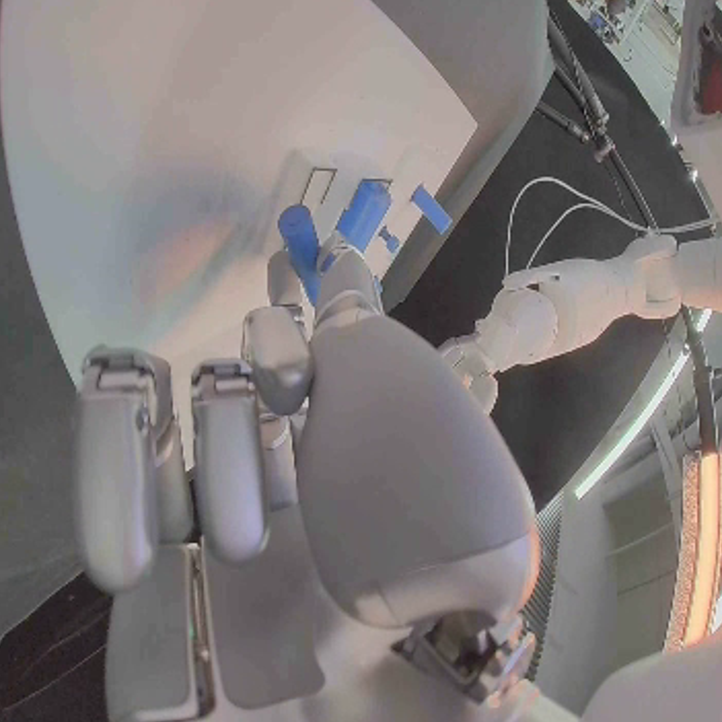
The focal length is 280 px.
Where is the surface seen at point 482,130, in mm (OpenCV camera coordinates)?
(173, -251, 312)

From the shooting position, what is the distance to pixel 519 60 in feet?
0.77

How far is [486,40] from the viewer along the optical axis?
157 millimetres

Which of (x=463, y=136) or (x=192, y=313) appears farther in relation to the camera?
(x=463, y=136)

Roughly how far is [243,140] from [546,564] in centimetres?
204.4

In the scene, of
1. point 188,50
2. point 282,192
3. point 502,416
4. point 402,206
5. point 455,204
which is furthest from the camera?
point 502,416

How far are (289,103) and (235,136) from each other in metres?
0.03

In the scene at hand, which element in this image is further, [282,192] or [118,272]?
[282,192]

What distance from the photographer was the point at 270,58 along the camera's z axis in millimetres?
71

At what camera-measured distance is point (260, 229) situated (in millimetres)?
132

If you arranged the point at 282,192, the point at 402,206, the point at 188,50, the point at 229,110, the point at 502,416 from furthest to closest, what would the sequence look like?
1. the point at 502,416
2. the point at 402,206
3. the point at 282,192
4. the point at 229,110
5. the point at 188,50

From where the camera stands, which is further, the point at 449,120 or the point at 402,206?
the point at 402,206

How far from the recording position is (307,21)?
6.9 centimetres

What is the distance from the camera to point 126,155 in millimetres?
55

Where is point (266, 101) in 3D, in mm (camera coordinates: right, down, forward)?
(-35, -79, 83)

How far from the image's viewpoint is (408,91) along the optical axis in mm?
142

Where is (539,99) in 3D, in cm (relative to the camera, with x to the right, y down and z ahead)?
(46.9, -51.9, 49.9)

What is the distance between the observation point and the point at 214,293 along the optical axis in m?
0.14

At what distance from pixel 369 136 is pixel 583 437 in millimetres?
1310

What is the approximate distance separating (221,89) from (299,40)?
0.111 ft

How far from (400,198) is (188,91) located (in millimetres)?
216

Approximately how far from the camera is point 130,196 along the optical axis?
65 mm

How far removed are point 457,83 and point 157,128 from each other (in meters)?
0.23
